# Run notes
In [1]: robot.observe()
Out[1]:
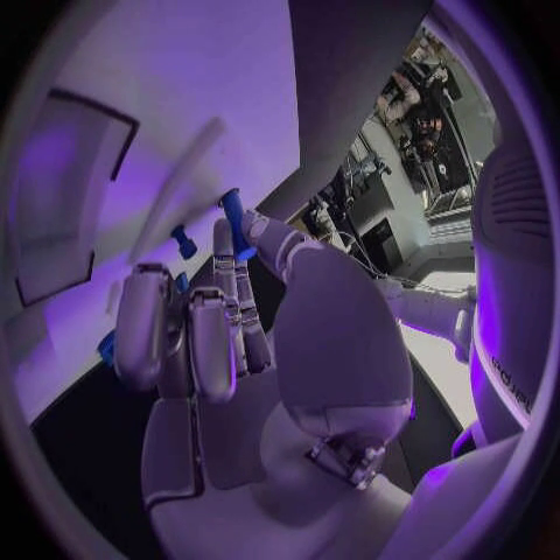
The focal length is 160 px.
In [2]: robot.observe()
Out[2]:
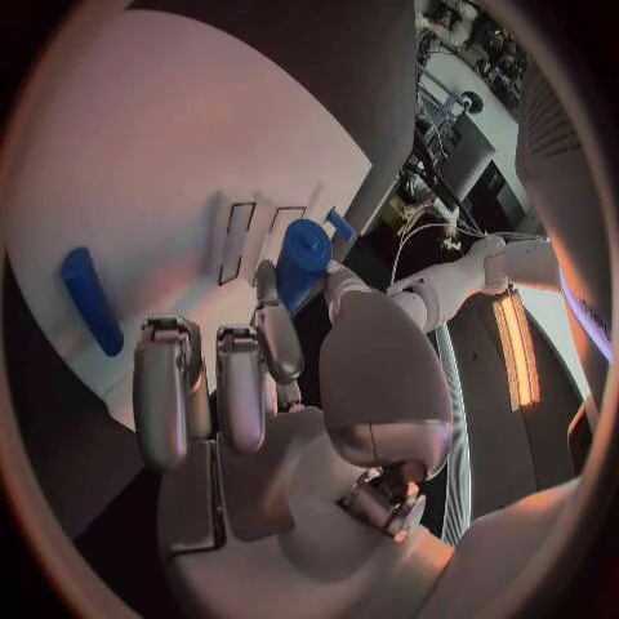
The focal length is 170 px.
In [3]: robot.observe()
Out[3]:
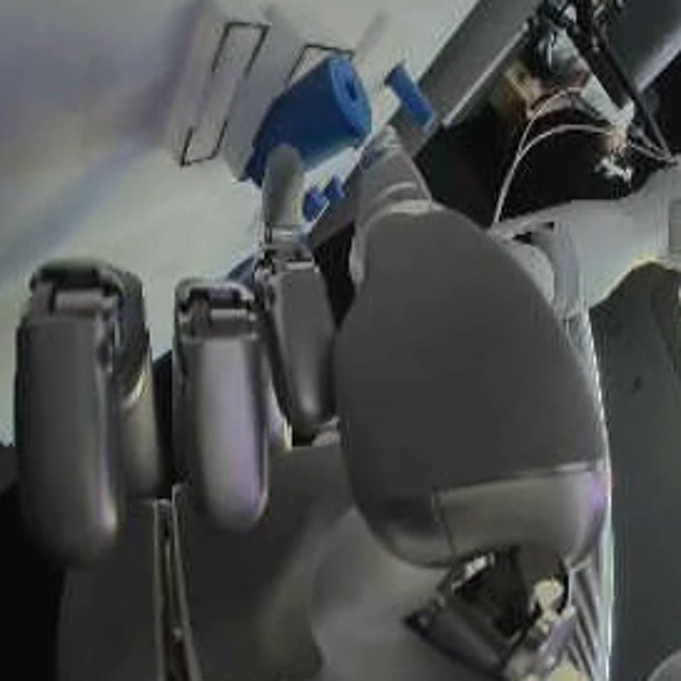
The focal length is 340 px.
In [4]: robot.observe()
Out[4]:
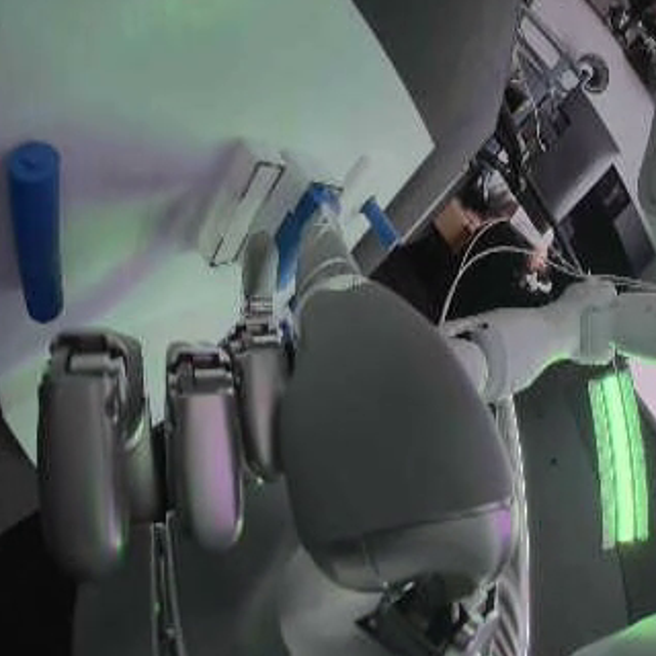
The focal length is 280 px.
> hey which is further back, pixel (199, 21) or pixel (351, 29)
That's pixel (351, 29).
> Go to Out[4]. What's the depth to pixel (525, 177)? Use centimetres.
Roughly 61.4 centimeters.
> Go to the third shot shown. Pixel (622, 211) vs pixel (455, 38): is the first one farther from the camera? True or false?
True
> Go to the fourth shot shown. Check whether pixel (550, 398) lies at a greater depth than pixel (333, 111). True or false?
True
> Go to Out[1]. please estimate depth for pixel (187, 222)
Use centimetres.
Pixel (187, 222) sits about 11.2 centimeters away.
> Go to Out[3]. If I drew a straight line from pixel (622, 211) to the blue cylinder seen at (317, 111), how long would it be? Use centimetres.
roughly 44.1 centimeters
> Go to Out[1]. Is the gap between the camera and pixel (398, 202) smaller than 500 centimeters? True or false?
True
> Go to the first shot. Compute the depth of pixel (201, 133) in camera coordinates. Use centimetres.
6.3 centimeters or so.
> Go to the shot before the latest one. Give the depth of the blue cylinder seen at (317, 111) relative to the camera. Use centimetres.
I'd estimate 10.9 centimeters.
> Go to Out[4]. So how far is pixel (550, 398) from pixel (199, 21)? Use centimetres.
Looks like 325.7 centimeters.
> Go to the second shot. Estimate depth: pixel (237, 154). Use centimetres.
The camera is 7.9 centimeters from pixel (237, 154).
